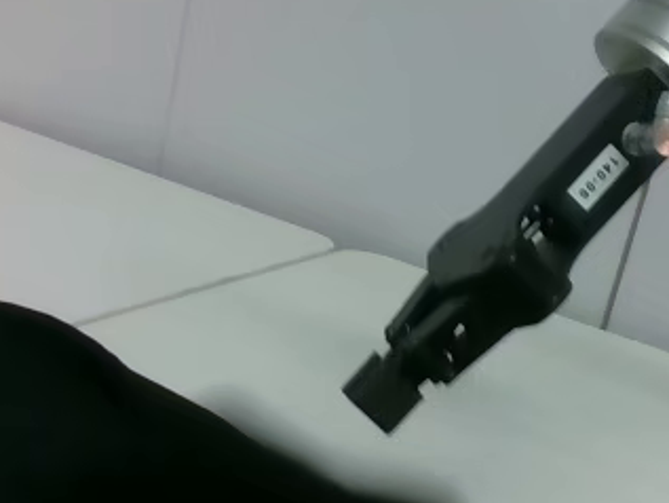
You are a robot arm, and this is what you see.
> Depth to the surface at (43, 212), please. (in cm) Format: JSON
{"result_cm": 82.1}
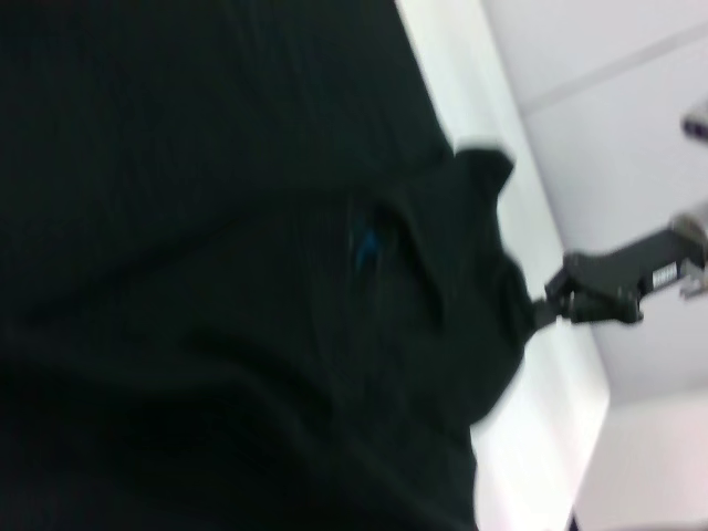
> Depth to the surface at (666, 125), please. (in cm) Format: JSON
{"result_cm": 80.1}
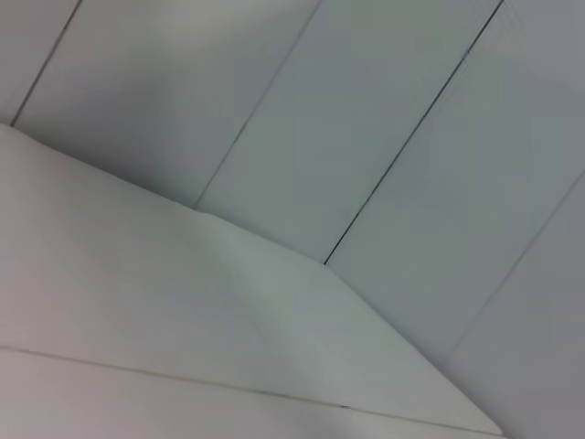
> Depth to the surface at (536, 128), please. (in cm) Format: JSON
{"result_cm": 107.3}
